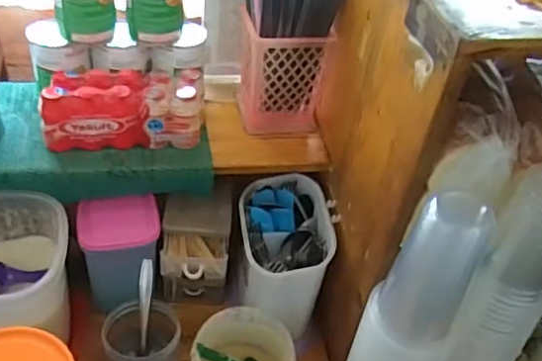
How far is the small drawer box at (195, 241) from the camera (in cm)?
79.6
